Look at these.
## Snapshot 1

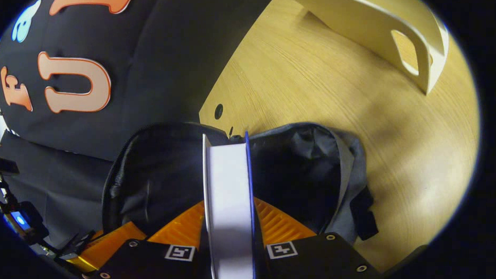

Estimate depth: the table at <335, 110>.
237 mm
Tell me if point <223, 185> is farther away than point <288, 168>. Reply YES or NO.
NO
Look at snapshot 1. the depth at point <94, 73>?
334 mm
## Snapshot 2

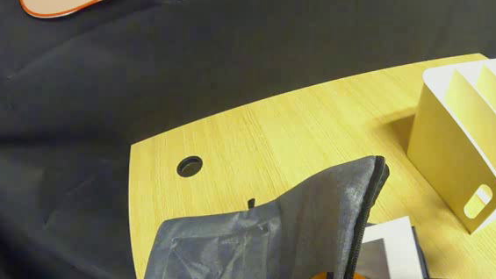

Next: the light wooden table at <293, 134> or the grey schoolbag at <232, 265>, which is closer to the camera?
The grey schoolbag
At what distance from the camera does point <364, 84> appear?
682 mm
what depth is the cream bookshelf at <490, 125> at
319 mm
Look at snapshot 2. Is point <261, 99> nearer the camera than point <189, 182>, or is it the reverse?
Point <189, 182>
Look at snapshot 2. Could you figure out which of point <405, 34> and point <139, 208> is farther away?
Point <405, 34>
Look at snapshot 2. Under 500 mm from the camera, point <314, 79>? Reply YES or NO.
NO
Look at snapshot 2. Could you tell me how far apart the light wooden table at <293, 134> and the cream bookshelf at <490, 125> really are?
387 mm
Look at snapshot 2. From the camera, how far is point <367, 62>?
678 mm
